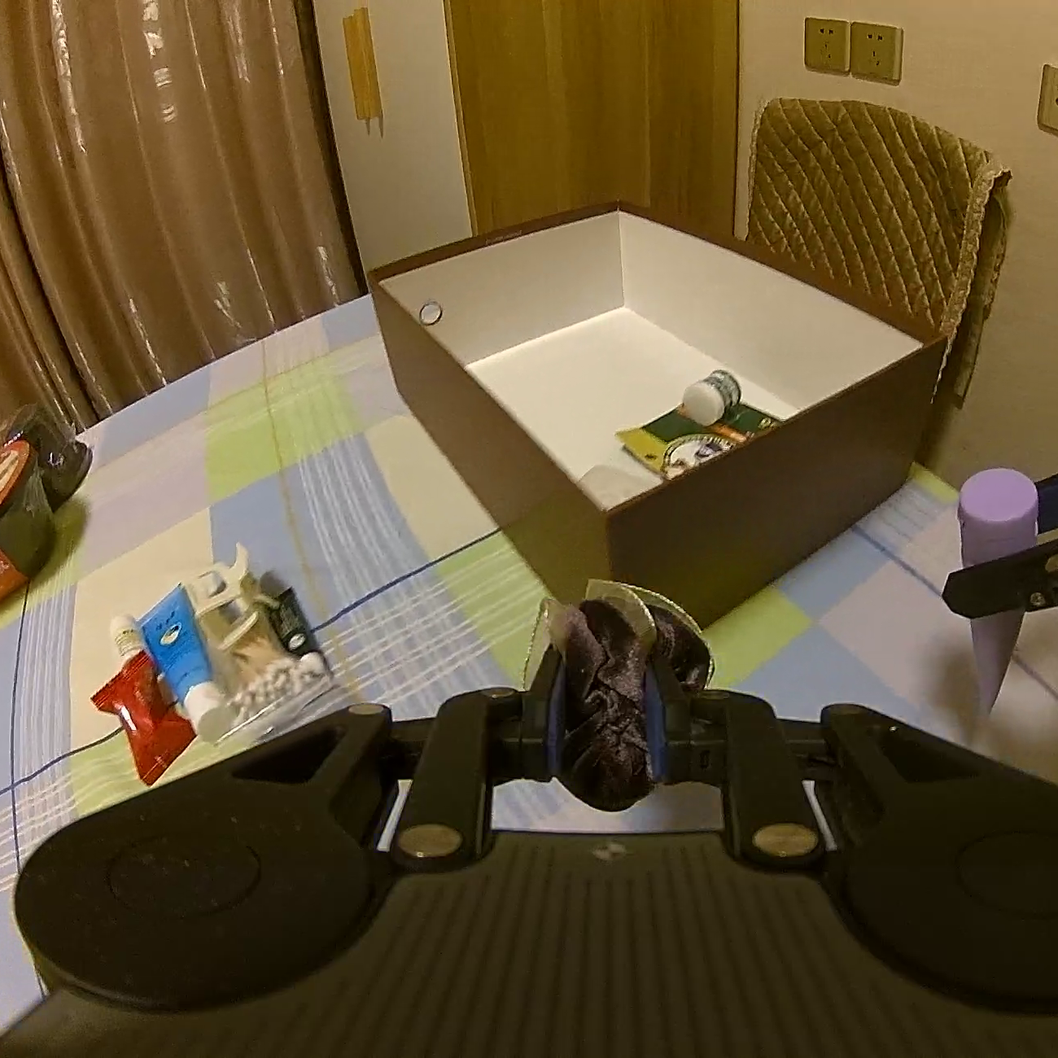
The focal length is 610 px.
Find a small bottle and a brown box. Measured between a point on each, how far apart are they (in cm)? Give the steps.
Small bottle: pixel (710, 395), depth ≈ 42.2 cm
Brown box: pixel (702, 530), depth ≈ 25.7 cm
Gap in the image plane ≈ 9.8 cm
Depth gap = 42.2 - 25.7 = 16.5 cm
Straight-line distance = √(gap in the image plane² + depth gap²) = √(9.8² + 16.5²) = 19.2 cm
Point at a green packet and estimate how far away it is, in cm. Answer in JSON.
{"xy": [702, 435], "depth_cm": 42.9}
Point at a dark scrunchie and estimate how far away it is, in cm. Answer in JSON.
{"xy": [609, 699], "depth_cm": 13.8}
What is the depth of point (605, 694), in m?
0.14
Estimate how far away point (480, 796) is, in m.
0.07
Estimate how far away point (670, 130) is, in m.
0.82
